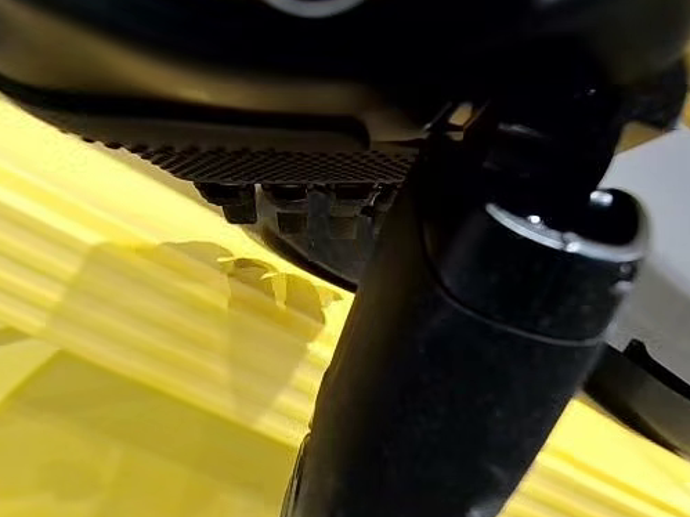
3D dist the point at x=379, y=397 to the point at x=230, y=156 (m) = 0.050
the point at x=137, y=137 camera range (m) = 0.064
distance from the point at x=137, y=137 to the point at x=360, y=166 (m) = 0.037
the point at x=638, y=220 ↔ the point at x=506, y=476 distance (m) = 0.045
camera depth of the point at x=466, y=379 (m) = 0.065
measured depth of the point at x=638, y=220 (m) = 0.062
distance camera to the point at x=379, y=397 (m) = 0.073
